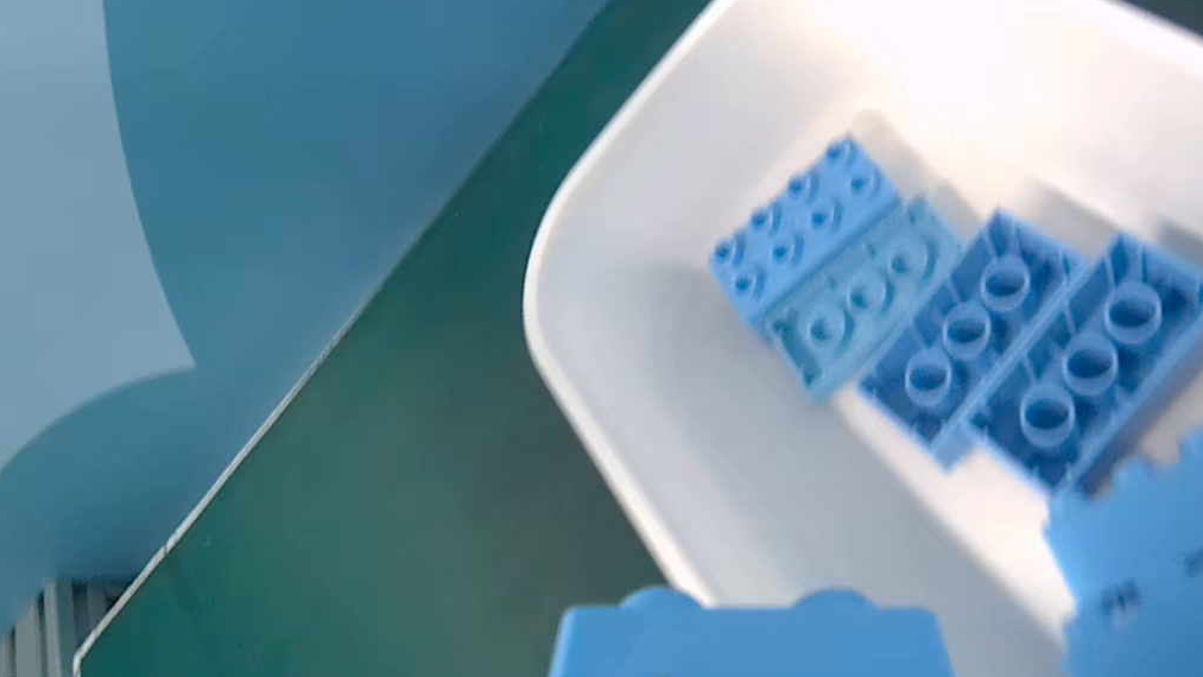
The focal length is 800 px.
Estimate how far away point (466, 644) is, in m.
0.312
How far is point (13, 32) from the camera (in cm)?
30.7
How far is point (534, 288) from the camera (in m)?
0.250
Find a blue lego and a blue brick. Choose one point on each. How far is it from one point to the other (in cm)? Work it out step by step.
Blue lego: at (1135, 327), depth ≈ 21.0 cm
Blue brick: at (985, 307), depth ≈ 23.0 cm
Gap across the image ≈ 3.4 cm
Depth gap = 23.0 - 21.0 = 2.0 cm
Distance = √(gap across the image² + depth gap²) = √(3.4² + 2.0²) = 3.9 cm
